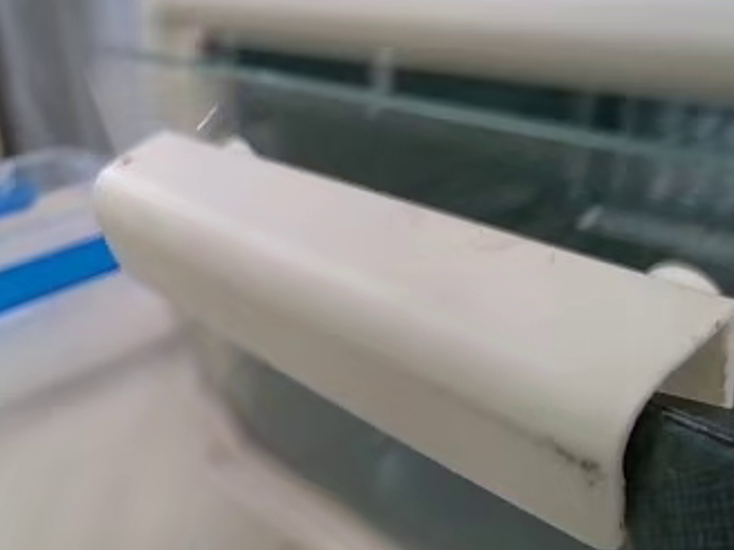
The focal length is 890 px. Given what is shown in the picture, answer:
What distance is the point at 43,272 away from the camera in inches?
15.57

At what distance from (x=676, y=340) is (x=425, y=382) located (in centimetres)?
2.9

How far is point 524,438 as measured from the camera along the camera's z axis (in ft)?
0.32

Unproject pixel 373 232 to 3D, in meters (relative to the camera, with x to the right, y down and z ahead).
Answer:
(0.001, -0.006, 0.140)

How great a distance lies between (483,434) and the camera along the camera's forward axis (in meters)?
0.11

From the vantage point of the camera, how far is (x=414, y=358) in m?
0.11

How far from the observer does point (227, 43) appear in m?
0.23

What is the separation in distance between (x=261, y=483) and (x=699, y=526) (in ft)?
0.92

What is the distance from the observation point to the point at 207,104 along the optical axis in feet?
0.80

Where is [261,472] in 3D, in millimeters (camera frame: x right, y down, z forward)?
(-43, 80, 352)

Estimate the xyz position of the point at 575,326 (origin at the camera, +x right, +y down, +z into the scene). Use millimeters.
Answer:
(23, 6, 105)

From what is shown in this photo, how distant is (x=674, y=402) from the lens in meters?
0.09

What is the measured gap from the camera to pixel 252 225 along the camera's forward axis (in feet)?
0.52

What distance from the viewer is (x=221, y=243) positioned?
16.0cm
